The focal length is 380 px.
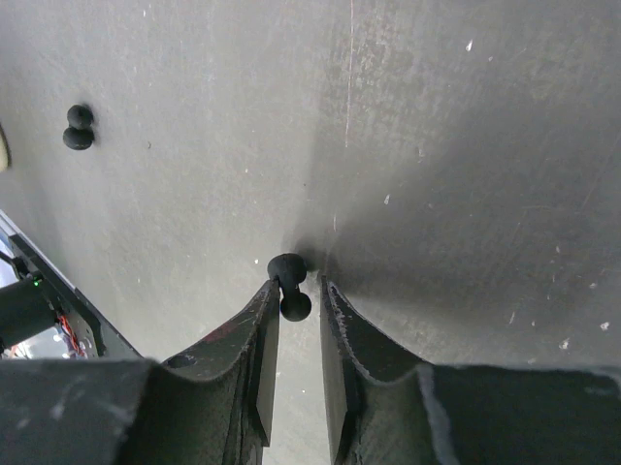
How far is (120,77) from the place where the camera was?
0.627ft

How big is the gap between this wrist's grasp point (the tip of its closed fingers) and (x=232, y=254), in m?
0.053

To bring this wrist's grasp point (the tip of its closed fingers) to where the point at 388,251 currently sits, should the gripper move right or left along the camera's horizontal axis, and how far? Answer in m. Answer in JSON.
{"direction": "right", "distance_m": 0.030}

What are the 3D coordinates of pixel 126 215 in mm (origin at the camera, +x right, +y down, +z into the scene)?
(-120, -13, 248)

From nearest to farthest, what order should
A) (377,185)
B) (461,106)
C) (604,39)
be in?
(604,39), (461,106), (377,185)

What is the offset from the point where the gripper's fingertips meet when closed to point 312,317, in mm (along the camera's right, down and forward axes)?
(5, 16, 18)

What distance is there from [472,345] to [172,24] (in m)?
0.166

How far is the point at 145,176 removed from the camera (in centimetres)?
21.4

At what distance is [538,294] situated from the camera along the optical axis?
103 millimetres

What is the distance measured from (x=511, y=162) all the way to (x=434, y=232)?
0.030m

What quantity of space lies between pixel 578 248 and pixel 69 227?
369 millimetres

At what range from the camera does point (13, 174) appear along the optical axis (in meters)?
0.380

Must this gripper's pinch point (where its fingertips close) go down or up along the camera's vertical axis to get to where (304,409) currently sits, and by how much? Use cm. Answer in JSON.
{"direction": "down", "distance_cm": 7.2}

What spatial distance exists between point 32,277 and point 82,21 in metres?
0.334

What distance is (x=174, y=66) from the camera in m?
0.163

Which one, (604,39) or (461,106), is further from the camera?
(461,106)

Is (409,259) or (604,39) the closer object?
(604,39)

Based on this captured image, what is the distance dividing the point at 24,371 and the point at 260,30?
0.125m

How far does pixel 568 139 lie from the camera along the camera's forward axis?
0.281ft

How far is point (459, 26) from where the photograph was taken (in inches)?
3.58

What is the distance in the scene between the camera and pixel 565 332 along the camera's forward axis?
102mm

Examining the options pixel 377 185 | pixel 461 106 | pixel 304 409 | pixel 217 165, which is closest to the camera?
pixel 461 106

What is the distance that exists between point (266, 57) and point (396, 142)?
0.056 metres

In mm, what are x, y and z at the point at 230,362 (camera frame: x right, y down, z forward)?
(-15, 24, 73)

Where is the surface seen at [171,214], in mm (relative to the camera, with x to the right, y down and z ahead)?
(-78, -12, 211)

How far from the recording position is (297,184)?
14.3 cm

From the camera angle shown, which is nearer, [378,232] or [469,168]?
[469,168]
